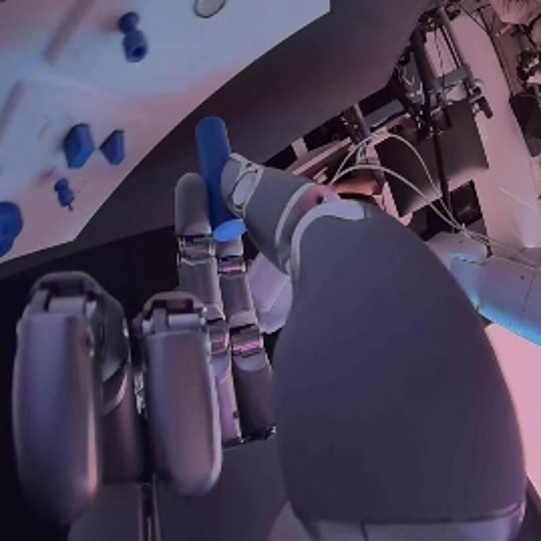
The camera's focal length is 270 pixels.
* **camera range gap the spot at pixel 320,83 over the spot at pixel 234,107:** 6.6 cm
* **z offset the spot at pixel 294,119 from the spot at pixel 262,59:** 23.3 cm
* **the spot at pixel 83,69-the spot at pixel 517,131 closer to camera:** the spot at pixel 83,69
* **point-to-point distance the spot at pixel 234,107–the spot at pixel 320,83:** 15.3 cm
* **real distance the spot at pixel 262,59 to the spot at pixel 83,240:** 33.6 cm
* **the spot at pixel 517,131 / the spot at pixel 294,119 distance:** 307.4 cm
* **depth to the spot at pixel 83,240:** 36.6 cm
